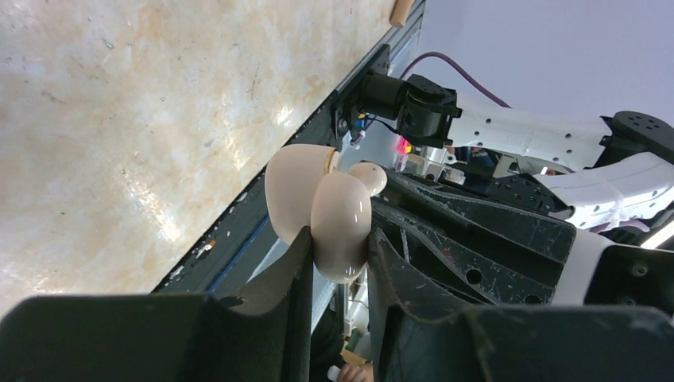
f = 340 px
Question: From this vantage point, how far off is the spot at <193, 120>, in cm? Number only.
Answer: 25.3

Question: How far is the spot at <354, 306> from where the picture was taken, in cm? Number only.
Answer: 107.1

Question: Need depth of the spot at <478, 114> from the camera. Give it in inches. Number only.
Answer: 18.1

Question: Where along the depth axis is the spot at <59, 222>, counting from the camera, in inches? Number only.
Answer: 7.4

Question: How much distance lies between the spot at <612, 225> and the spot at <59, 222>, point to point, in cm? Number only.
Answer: 47.9

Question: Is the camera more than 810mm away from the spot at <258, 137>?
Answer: no

